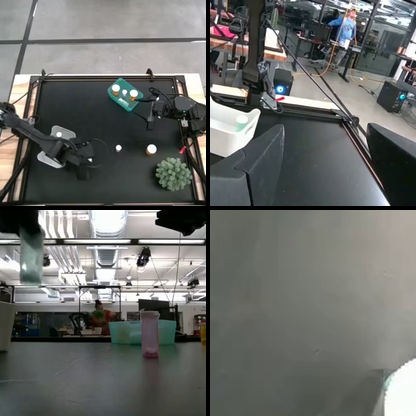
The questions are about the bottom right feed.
From the look of it, the surface at (215,268) is 25.1 centimeters from the camera.
The surface at (377,250) lies at a distance from the surface at (364,299) of about 3.1 centimeters.
The real-world distance between the surface at (336,225) and the surface at (215,268) is approximately 7.4 centimeters.
From the look of it, the surface at (380,364) is 23.3 centimeters from the camera.
